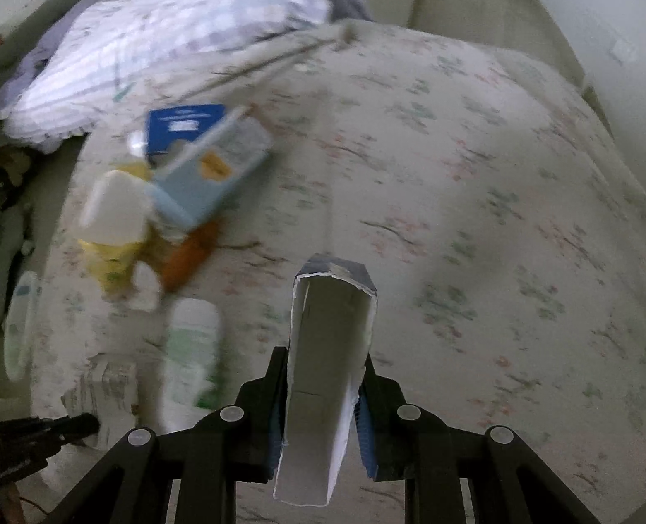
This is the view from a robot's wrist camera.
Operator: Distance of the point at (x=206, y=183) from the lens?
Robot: 203 mm.
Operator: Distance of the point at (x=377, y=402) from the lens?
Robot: 78 mm.
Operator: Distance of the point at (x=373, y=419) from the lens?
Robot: 71 mm.
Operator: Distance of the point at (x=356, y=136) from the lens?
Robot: 249 mm.
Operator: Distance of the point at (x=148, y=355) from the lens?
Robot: 207 mm.
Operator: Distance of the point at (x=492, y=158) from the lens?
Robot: 221 mm.
